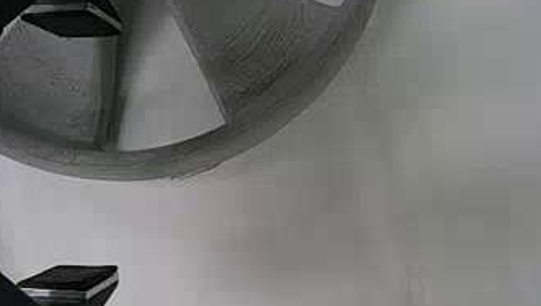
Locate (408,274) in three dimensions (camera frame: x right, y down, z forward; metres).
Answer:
(0.082, 0.072, 0.206)

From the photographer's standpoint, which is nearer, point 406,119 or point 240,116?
point 240,116

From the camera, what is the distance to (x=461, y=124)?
0.21m

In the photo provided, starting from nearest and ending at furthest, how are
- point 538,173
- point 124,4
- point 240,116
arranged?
point 240,116, point 538,173, point 124,4

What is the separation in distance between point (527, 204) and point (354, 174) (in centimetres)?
10.4

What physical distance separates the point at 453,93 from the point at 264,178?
12.7 cm

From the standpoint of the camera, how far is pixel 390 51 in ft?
0.70

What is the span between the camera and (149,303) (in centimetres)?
22.0

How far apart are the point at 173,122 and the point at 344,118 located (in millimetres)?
107

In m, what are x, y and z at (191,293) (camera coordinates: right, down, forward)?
(-0.048, 0.087, 0.217)

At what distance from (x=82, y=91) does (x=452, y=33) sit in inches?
9.01

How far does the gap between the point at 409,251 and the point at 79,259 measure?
8.10 inches

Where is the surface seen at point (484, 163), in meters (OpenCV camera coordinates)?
(0.129, 0.006, 0.206)

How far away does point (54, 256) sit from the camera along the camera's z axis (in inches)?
9.05

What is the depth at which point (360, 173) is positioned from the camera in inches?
8.34

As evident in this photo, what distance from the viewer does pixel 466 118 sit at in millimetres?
208

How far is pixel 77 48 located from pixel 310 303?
0.681ft

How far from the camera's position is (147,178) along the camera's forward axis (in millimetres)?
186

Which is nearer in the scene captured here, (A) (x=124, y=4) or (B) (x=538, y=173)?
(B) (x=538, y=173)

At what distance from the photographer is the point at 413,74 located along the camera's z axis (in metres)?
0.21

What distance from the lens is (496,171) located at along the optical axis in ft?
0.67

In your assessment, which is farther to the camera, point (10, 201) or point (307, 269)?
point (10, 201)

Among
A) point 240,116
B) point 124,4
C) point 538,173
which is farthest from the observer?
point 124,4
